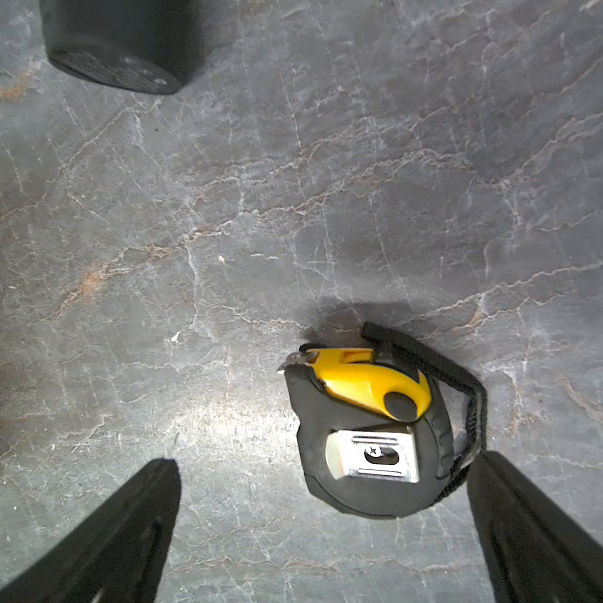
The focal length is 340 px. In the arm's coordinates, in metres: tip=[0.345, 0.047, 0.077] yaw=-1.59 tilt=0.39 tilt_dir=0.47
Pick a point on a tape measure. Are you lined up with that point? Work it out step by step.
Tape measure: pixel (382, 466)
Where the gripper would land: (343, 421)
Offset right in the picture ≈ 0.016 m
Offset up in the picture ≈ -0.015 m
Picture right, in the arm's axes = (cos(yaw), sin(yaw)) = (cos(-1.59), sin(-1.59)) = (-0.019, -1.000)
Picture up, in the arm's axes = (-sin(yaw), cos(yaw)) = (1.000, -0.019)
Move = offset right * picture right + offset up * picture up = 0.016 * (-0.019, -1.000) + (-0.015) * (1.000, -0.019) = (-0.015, -0.016) m
Goal = tip + move = (0.345, 0.047) + (-0.015, -0.016) = (0.330, 0.031) m
Length of the move = sqrt((-0.015)^2 + (-0.016)^2) = 0.022 m
Lined up (within 0.02 m)? 0.022 >= 0.02, so no
